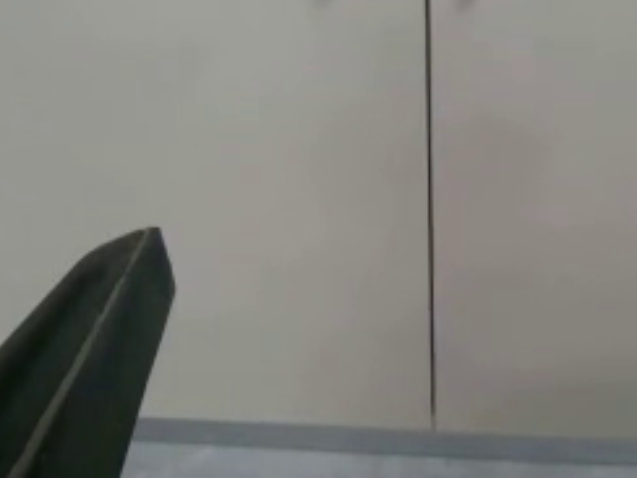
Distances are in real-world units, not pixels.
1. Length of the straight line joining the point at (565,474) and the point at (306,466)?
approx. 25.1 cm
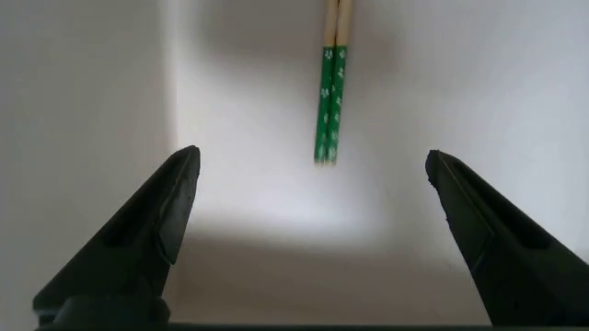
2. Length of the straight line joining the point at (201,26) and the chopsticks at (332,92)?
approx. 9.7 cm
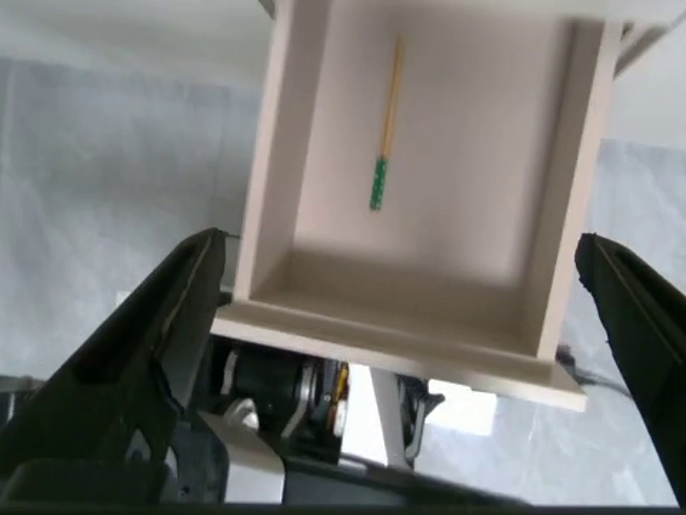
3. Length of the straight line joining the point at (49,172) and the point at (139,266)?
approx. 31.2 cm
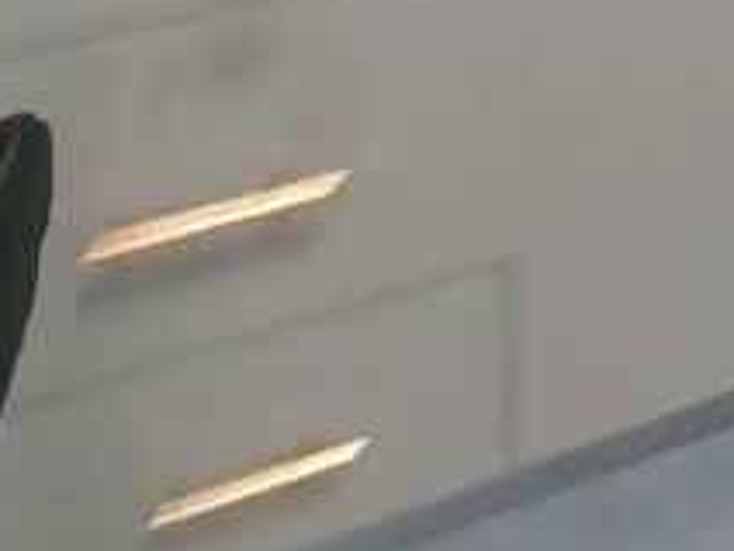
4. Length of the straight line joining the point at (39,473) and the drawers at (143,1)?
approx. 31.4 cm
